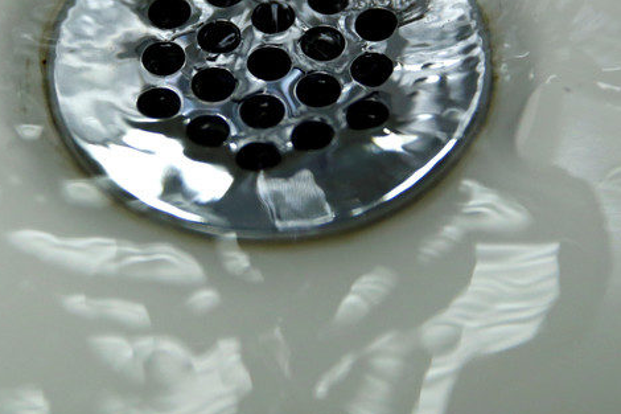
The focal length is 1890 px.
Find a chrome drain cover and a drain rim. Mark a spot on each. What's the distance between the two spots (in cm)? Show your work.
Chrome drain cover: pixel (268, 76), depth ≈ 27.4 cm
Drain rim: pixel (230, 114), depth ≈ 27.0 cm
Gap in the image plane ≈ 0.8 cm
Depth gap = 27.4 − 27.0 = 0.4 cm
Total distance = √(gap in the image plane² + depth gap²) = √(0.8² + 0.4²) = 0.9 cm
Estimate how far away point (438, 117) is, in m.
0.27
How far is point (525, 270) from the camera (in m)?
0.24
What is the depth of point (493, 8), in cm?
27.8
